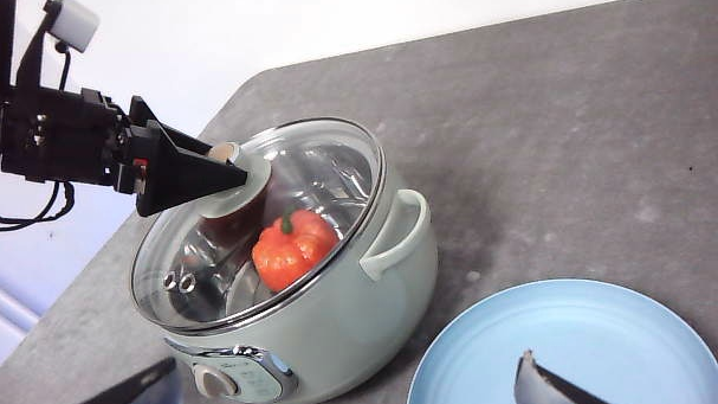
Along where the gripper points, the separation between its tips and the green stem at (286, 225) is 13 inches.
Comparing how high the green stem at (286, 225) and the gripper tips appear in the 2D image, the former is higher.
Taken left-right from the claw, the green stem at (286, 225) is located 2 inches to the left.
